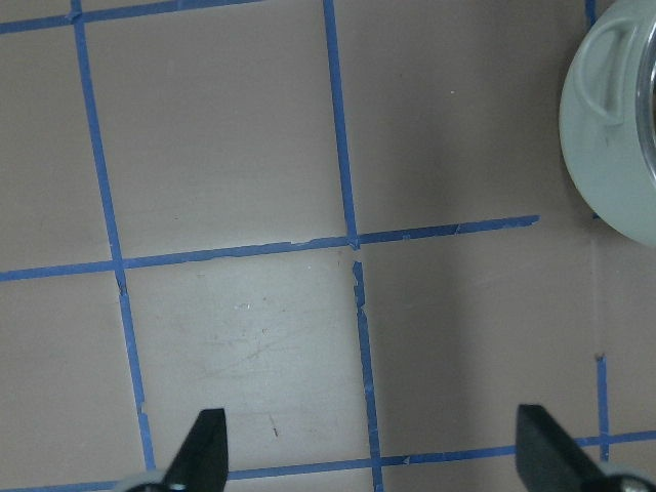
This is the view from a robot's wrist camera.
Relative to the camera, pixel 255,91 sits at a depth of 45.7 cm.
The distance of pixel 101,357 from pixel 204,26 is about 35.7 cm.
Measured from the camera, pixel 168,362 is 50.9 cm away.
Pixel 313,52 has a depth from the camera of 45.0 cm.
